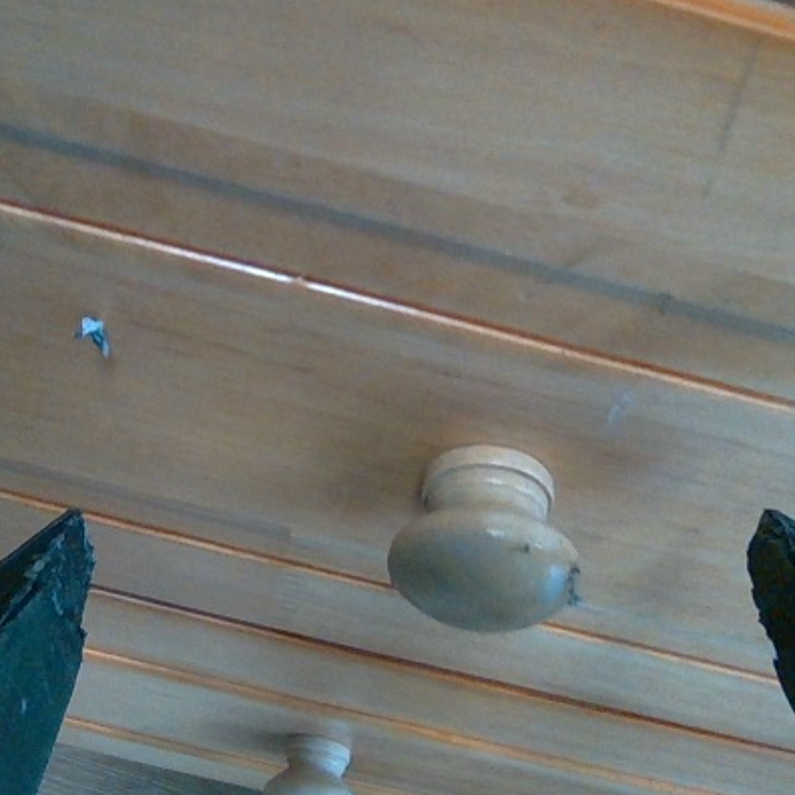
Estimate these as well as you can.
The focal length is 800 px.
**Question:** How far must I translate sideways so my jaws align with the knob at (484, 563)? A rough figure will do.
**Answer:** 1 centimetre right or so.

